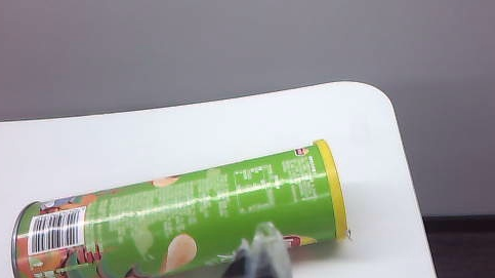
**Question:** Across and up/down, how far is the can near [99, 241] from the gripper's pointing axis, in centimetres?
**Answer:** 11.0 cm to the left, then 15.4 cm down.

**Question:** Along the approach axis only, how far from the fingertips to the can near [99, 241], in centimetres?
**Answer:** 13.0 cm.

